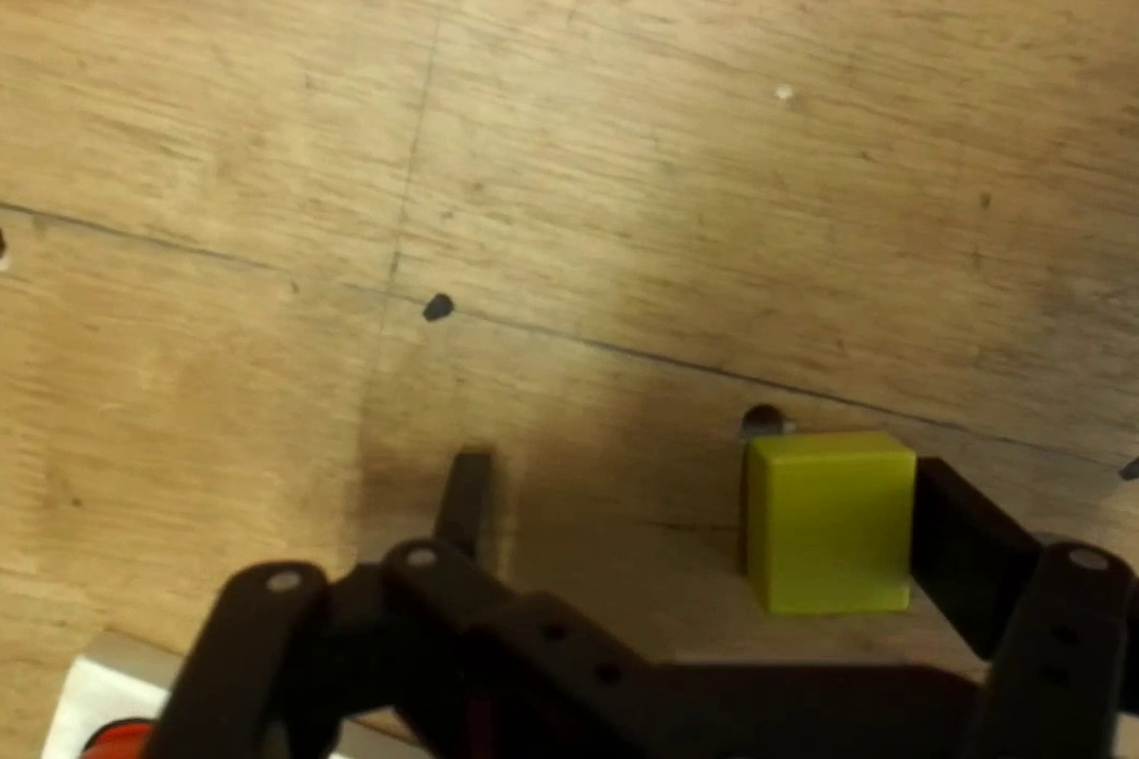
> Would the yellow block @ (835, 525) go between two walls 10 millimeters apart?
no
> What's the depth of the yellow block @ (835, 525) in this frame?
145 millimeters
